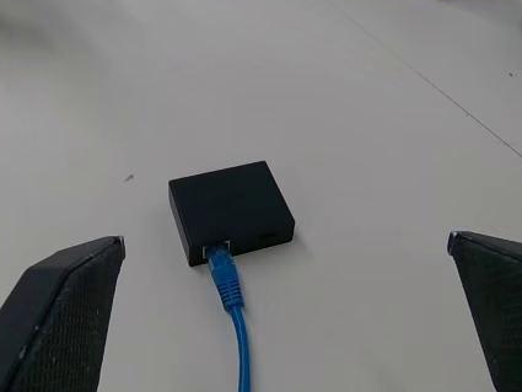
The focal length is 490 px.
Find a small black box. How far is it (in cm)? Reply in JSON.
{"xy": [236, 207], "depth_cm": 24.0}
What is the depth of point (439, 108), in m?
0.34
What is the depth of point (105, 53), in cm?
34.4
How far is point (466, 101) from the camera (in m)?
0.34
